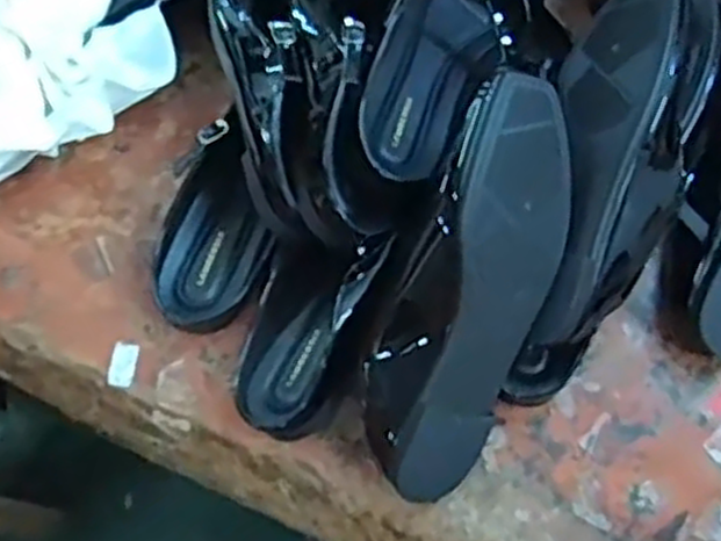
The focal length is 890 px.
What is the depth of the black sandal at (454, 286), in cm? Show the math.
Opposite edges: (554, 86), (388, 482)
Real span ≈ 23.4 cm
Apparent span = √((554 - 388)² + (482 - 86)²) = 429 px
Distance = focal length × real span / apparent span = 890 × 23.4 / 429 = 48.5 cm
